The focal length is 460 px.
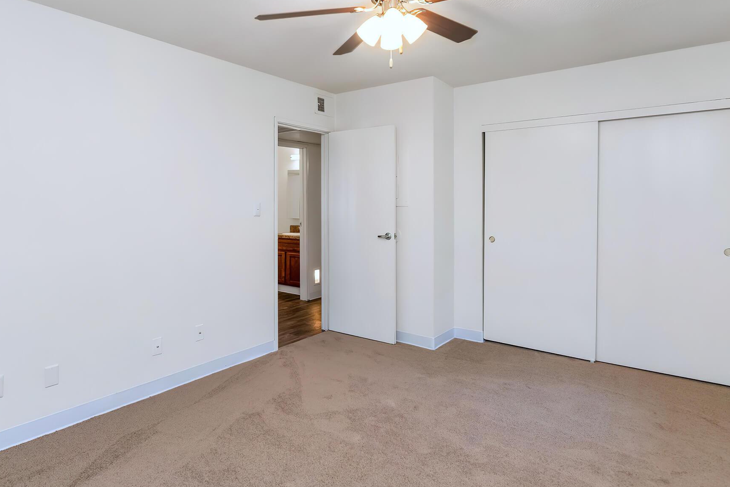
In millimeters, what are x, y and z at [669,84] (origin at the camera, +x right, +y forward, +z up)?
(2190, 3523, 1160)

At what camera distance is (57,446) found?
2.36 m

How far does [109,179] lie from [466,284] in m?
3.16

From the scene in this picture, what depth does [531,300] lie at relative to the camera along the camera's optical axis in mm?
4172

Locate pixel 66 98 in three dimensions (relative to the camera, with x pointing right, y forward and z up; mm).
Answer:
(-1714, 2493, 831)

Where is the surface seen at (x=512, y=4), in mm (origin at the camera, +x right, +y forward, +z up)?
(795, 2558, 1304)

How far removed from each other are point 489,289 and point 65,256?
340 cm

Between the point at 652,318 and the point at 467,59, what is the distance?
7.88 feet

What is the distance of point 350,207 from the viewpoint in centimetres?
444

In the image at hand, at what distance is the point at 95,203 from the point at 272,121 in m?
1.66

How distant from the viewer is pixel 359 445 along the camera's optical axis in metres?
2.50

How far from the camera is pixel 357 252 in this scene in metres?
4.42

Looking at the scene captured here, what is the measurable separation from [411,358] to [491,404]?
94 centimetres

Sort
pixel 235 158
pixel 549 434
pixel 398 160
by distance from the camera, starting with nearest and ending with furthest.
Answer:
pixel 549 434 < pixel 235 158 < pixel 398 160

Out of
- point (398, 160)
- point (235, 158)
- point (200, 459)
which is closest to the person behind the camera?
point (200, 459)

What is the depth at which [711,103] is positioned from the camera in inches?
133

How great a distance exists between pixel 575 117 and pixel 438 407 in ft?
8.35

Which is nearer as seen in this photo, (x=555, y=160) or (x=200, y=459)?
(x=200, y=459)

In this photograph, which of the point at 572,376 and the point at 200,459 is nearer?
the point at 200,459

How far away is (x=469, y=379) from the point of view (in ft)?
11.4

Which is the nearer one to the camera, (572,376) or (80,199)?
(80,199)

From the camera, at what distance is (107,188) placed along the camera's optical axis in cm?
272

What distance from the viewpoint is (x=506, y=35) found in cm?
304
